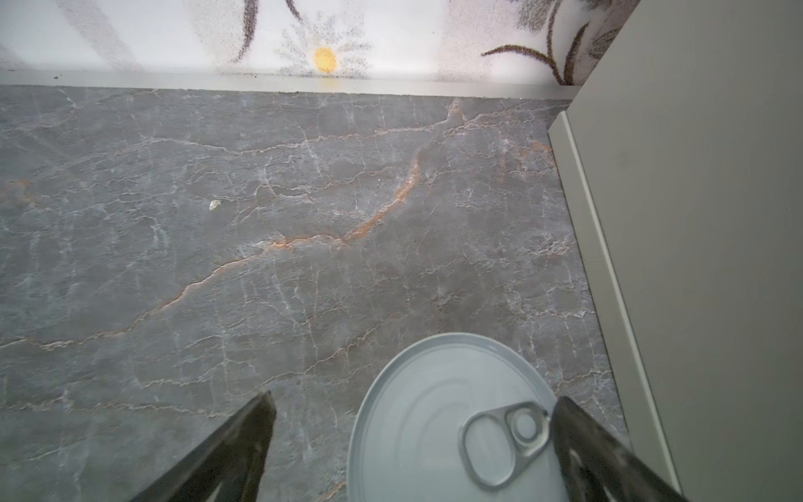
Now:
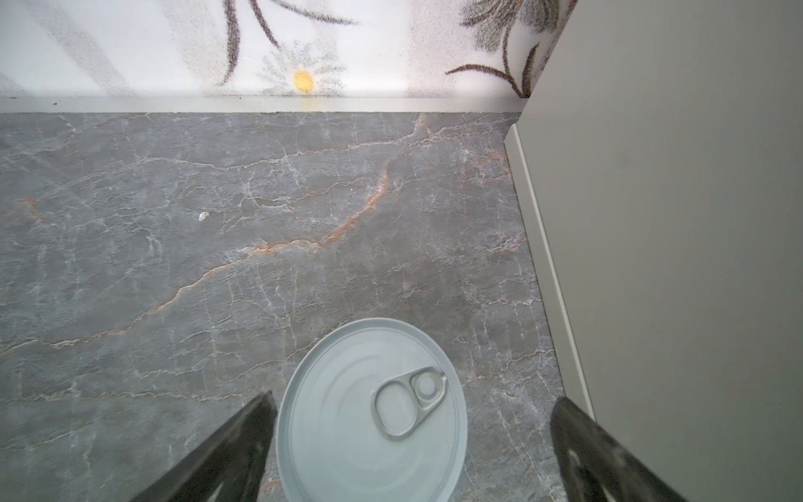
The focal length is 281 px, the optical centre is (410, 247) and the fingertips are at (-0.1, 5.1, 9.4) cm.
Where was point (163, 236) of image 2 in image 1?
[169, 226]
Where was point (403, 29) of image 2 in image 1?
[439, 2]
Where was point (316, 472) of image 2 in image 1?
out of view
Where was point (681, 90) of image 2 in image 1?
out of view
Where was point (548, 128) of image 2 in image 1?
[609, 114]
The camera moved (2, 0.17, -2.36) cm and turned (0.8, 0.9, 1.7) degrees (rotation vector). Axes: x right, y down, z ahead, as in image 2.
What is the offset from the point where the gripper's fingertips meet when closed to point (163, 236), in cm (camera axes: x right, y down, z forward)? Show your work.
Match in image 1: (169, 226)
Lens distortion: small
With the camera's turn undone = (169, 226) rotated by (-0.8, -0.9, -1.7) degrees = (161, 237)
Parallax in x = 161 − 163 = -2 px, too small to triangulate
Estimated depth ≈ 19.7 cm
Right of the camera = (x − centre x) × depth / focal length = (163 − 410) × 19.7 / 281 = -17.3 cm
Down from the camera = (y − centre y) × depth / focal length = (236 − 247) × 19.7 / 281 = -0.8 cm
From the fingertips = (right, down, depth) − fingertips = (-17.3, -0.8, 19.7) − (-0.1, 5.1, 9.4) = (-17.2, -5.9, 10.3) cm
Would the fingertips close on that exact spot? no
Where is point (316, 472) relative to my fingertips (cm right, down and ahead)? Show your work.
Match in image 1: out of view, so can't triangulate
Estimated depth ≈ 10.6 cm
Right of the camera ≈ -3.6 cm
Down from the camera ≈ 7.9 cm
From the fingertips = (right, down, depth) − fingertips = (-3.6, 7.9, 10.6) − (-0.1, 5.1, 9.4) = (-3.5, 2.8, 1.2) cm
Would the fingertips close on that exact spot? no
